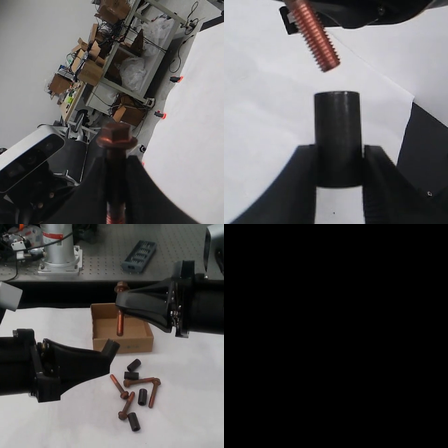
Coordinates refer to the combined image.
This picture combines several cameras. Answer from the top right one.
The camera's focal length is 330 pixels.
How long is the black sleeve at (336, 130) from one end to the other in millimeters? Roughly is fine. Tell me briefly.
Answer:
Probably 34 mm.
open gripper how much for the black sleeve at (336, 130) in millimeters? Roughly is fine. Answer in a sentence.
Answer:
I'd put it at 17 mm.
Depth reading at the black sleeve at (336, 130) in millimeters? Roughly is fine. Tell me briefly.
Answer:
Roughly 117 mm.
